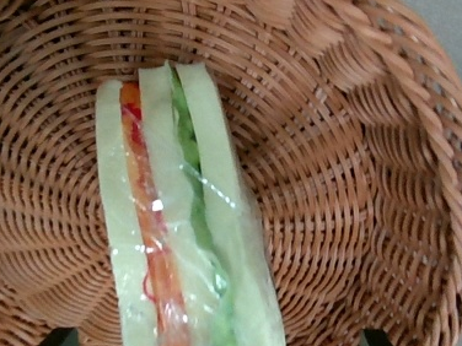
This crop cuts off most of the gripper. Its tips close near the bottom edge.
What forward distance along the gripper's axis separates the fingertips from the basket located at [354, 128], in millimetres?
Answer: About 60 millimetres
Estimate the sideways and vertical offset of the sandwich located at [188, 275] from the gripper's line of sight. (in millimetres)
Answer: Left: 11 millimetres; up: 22 millimetres
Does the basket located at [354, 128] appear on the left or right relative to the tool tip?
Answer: Right
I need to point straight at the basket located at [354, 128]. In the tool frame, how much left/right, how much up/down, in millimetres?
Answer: Right: 55 millimetres; up: 68 millimetres
